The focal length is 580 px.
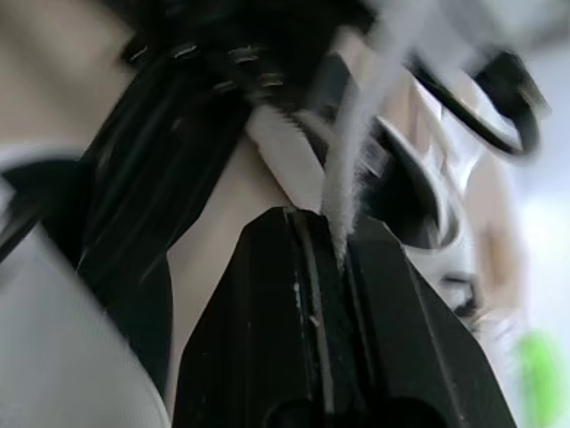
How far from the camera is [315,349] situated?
0.206 feet

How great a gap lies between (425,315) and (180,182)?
93 millimetres

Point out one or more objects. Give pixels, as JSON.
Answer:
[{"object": "thin white strap", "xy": [367, 109]}]

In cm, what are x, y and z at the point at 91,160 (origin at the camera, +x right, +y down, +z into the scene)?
(-4.7, -1.3, 13.8)

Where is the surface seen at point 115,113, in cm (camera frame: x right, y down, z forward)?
(-4.4, -2.6, 14.5)

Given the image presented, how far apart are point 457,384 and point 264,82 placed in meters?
0.088

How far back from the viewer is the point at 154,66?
0.141 metres

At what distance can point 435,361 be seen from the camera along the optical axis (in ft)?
0.205

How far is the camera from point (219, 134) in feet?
0.505

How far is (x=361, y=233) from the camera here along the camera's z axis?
0.077 metres

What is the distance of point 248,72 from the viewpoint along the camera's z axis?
0.131m

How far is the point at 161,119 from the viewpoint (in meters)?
0.143

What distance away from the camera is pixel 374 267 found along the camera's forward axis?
2.81 inches

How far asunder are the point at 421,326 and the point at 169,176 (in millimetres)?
94
